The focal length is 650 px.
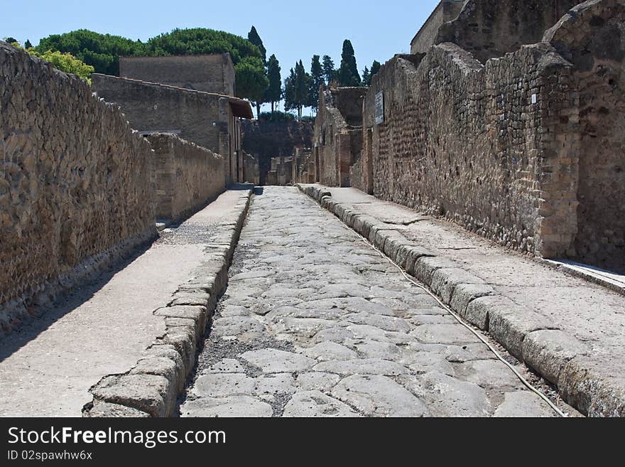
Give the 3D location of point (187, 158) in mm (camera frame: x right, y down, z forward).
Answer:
(-2337, -1403, 12125)

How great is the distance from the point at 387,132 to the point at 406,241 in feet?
23.3

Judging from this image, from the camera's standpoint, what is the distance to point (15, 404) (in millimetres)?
2498

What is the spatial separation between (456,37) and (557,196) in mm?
6606

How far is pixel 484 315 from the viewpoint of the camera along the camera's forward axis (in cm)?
449

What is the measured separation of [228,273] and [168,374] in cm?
380

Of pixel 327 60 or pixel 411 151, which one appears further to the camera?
pixel 327 60

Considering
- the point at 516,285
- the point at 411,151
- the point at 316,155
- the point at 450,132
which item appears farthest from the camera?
the point at 316,155

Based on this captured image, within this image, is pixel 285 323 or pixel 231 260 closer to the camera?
pixel 285 323

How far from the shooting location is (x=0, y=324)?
348cm

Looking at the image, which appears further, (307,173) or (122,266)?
(307,173)

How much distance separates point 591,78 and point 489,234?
2.22 metres

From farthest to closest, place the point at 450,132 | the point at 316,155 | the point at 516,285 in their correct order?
1. the point at 316,155
2. the point at 450,132
3. the point at 516,285

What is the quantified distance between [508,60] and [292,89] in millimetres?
59517

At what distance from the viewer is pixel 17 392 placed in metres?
2.65

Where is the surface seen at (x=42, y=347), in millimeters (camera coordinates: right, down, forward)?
(-1379, 585, 3328)

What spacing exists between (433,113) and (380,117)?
4505 millimetres

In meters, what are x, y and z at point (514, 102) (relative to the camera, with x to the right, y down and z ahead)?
(2.12, -1.38, 6.82)

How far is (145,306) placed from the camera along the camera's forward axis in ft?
14.2

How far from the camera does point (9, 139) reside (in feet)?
12.4

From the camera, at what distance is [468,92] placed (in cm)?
845

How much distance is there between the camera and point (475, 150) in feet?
27.0

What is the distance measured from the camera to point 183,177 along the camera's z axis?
11.5m
